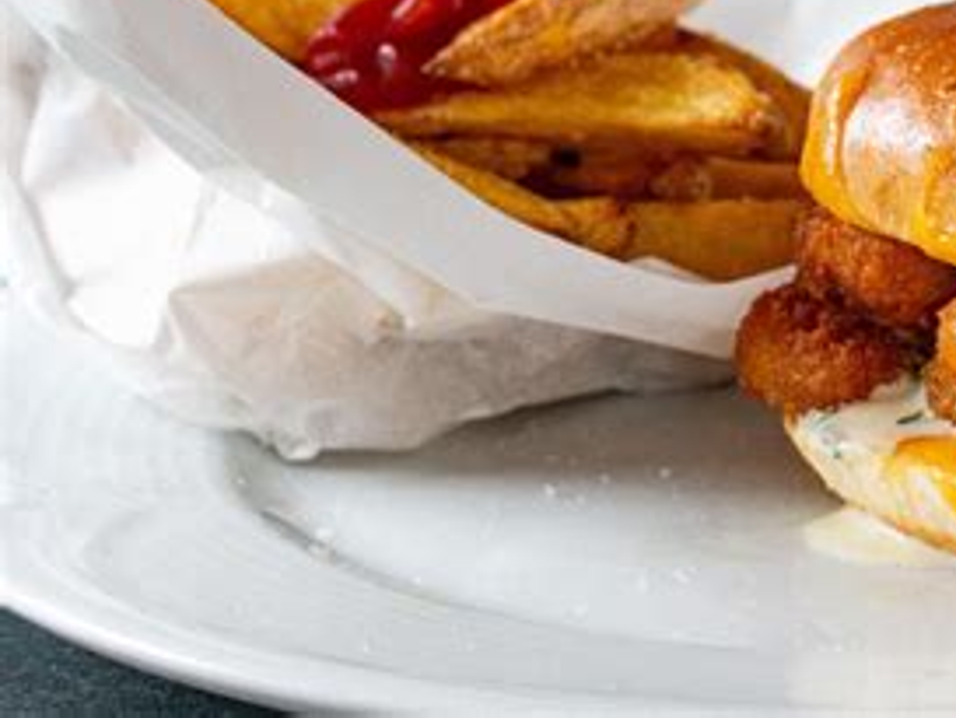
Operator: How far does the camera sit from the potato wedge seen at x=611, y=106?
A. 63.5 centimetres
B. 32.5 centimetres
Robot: A
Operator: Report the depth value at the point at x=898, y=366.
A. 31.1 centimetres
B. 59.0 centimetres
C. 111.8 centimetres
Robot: B
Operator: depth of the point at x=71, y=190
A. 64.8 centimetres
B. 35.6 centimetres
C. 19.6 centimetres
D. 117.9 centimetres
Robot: A
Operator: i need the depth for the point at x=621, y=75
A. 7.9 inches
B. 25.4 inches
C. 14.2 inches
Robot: B
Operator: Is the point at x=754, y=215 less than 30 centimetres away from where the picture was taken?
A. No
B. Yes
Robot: A
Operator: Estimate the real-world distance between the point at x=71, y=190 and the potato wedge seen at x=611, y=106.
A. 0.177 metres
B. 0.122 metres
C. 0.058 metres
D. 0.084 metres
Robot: D
